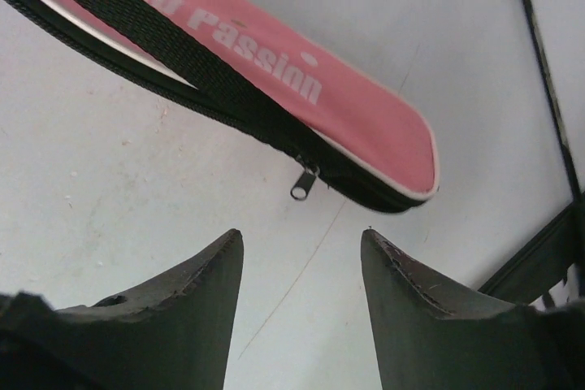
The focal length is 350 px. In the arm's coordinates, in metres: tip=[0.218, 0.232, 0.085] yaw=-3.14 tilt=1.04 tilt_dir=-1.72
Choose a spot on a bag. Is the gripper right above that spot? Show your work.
Bag: at (535, 280)
Going straight down, the gripper lands at: (271, 239)
Error right in the image ~ 0.203 m
Error up in the image ~ -0.032 m
Image right, in the arm's axes = (cos(yaw), sin(yaw)) = (cos(-3.14), sin(-3.14)) = (-1.000, -0.002)
Image up, in the arm's axes = (-sin(yaw), cos(yaw)) = (0.002, -1.000)
Move = error right * image right + error up * image up = 0.203 * (-1.000, -0.002) + (-0.032) * (0.002, -1.000) = (-0.203, 0.032) m
Goal = tip + move = (0.218, 0.232) + (-0.203, 0.032) = (0.015, 0.264) m
Distance to move = sqrt((-0.203)**2 + 0.032**2) = 0.206 m
Lined up (within 0.02 m)? 0.206 >= 0.02, so no
